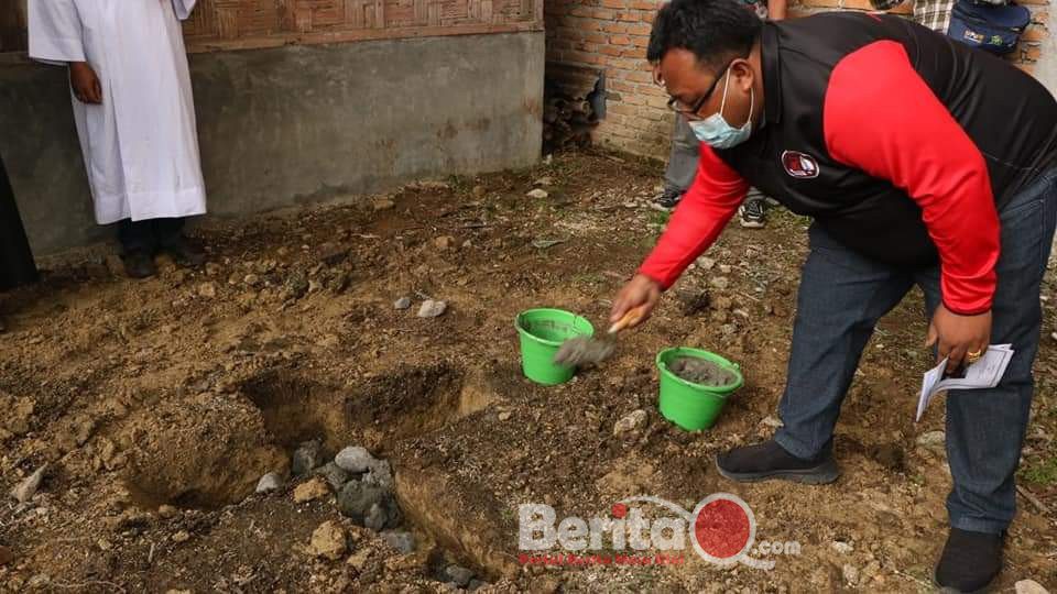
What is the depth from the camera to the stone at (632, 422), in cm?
277.7
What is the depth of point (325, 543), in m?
2.29
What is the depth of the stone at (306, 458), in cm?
290.2
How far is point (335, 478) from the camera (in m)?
2.78
